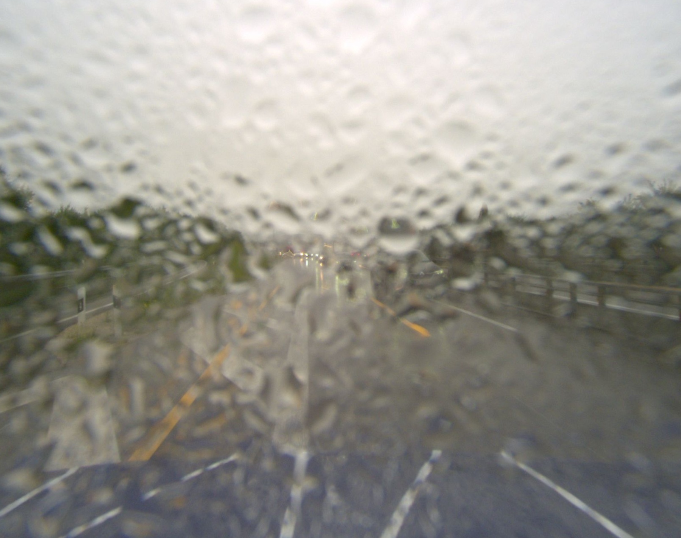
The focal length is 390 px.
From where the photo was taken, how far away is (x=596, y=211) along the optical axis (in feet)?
178

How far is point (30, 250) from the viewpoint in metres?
24.4

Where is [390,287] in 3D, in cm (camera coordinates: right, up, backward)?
(156, -61, -1282)

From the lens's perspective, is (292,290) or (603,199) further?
(603,199)

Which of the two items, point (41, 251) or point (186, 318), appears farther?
point (41, 251)

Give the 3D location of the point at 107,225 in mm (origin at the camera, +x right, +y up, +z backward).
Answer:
(-27907, 5157, -43462)

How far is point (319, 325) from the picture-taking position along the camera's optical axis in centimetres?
867

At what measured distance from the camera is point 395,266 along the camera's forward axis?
13.0 metres

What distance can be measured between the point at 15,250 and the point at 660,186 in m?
61.1

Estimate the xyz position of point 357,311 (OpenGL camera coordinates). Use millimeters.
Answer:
(381, -1142, -10671)

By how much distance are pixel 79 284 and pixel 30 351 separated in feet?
57.8

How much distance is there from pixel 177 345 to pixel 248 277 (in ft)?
52.6

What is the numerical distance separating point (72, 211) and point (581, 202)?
61796 mm

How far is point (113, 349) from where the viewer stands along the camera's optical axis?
271 inches

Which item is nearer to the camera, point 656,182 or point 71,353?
point 71,353

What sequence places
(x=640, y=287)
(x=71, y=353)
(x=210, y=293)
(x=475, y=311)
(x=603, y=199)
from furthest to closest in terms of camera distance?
1. (x=603, y=199)
2. (x=640, y=287)
3. (x=210, y=293)
4. (x=475, y=311)
5. (x=71, y=353)

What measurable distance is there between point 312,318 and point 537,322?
5062 millimetres

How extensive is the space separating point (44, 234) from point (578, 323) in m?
31.3

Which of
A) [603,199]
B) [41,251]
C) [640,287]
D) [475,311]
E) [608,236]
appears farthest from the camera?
[603,199]

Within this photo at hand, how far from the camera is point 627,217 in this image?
50966mm

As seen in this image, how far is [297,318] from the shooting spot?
31.2 ft

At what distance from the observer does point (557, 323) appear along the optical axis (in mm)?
8507

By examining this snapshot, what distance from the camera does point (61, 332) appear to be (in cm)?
840
